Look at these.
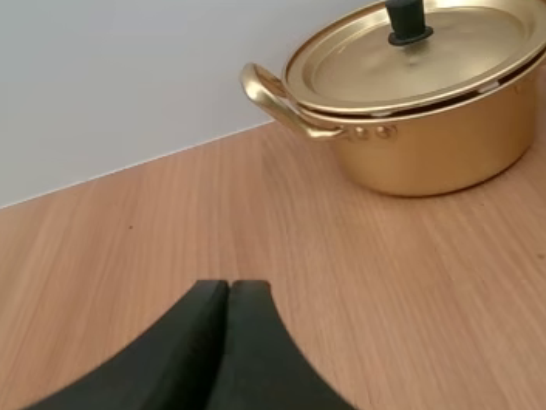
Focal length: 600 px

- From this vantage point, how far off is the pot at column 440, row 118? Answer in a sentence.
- The picture puts the pot at column 440, row 118 at a depth of 309 mm.
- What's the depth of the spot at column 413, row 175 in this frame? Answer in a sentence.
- From the lens, the spot at column 413, row 175 is about 344 mm away.
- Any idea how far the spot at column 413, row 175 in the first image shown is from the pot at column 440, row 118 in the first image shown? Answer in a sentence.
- As the crow flies, the spot at column 413, row 175 in the first image shown to the pot at column 440, row 118 in the first image shown is 45 mm.
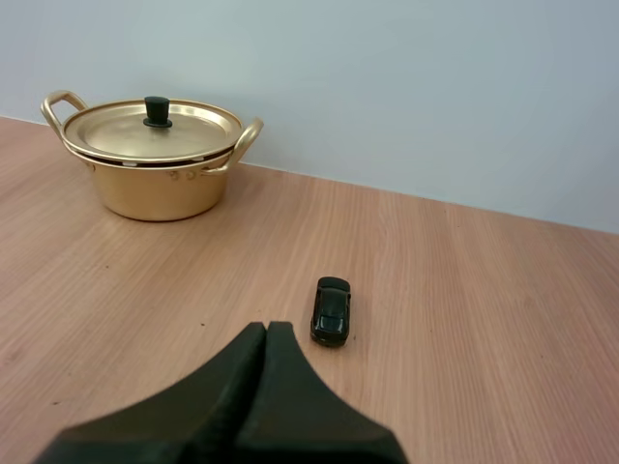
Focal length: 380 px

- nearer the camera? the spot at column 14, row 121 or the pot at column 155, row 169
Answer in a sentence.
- Comparing the spot at column 14, row 121 and the pot at column 155, row 169, the smaller distance from the camera belongs to the pot at column 155, row 169.
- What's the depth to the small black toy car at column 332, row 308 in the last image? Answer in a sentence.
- The range from the camera to the small black toy car at column 332, row 308 in the last image is 276 mm.
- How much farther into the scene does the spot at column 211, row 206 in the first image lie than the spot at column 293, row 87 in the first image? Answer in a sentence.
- Relative to the camera, the spot at column 211, row 206 in the first image is deeper than the spot at column 293, row 87 in the first image by 64 mm.
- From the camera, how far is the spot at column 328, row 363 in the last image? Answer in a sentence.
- The spot at column 328, row 363 in the last image is at a depth of 259 mm.
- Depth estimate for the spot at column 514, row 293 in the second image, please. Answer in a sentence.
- From the lens, the spot at column 514, row 293 in the second image is about 348 mm away.
